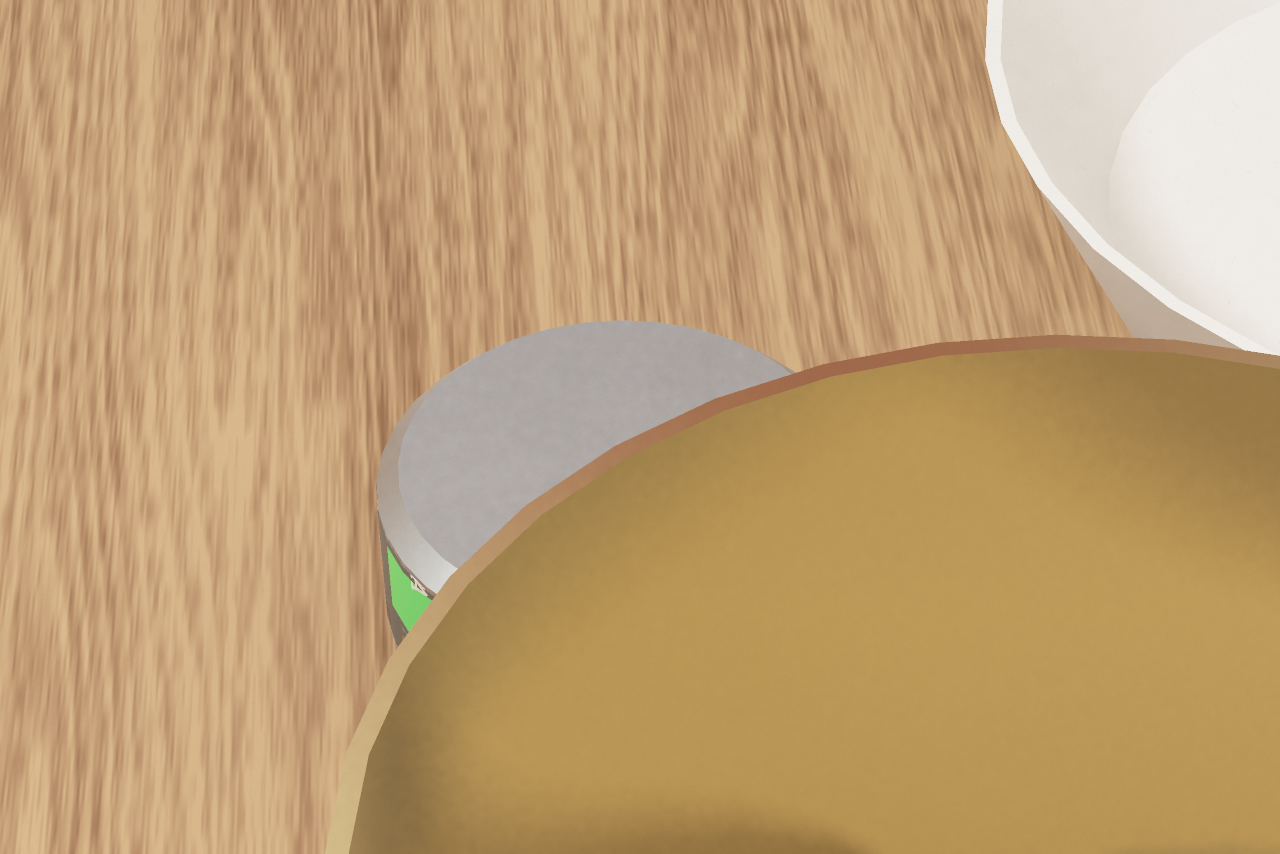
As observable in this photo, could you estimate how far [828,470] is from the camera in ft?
1.71

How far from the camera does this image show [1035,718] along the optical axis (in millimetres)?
563

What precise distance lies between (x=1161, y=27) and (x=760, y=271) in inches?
4.36

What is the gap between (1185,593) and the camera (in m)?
0.54

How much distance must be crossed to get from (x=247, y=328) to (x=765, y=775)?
7.56 inches

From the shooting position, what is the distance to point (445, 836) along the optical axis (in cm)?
49.5

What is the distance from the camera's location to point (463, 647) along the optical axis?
1.587ft

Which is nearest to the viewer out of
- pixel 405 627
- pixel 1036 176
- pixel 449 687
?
pixel 449 687

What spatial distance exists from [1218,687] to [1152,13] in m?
0.24

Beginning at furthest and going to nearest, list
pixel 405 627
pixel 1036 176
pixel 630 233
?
pixel 630 233 → pixel 1036 176 → pixel 405 627

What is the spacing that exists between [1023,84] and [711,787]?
0.665ft

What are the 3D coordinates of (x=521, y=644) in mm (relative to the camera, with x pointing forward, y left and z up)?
(498, 17, -31)

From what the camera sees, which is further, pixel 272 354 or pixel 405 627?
pixel 272 354

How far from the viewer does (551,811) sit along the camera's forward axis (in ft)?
1.72

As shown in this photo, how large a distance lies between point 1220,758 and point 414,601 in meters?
0.14

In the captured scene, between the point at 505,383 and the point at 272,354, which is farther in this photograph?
the point at 272,354

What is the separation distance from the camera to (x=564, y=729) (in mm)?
518

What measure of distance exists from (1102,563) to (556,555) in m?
0.09

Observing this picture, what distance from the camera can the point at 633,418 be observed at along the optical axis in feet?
2.06

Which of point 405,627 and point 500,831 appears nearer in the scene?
point 500,831

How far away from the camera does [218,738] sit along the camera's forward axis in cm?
61.8

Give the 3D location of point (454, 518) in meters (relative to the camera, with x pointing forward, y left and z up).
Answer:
(0.608, 0.032, -0.016)

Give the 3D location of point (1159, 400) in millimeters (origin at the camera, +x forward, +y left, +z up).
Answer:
(519, -76, 4)
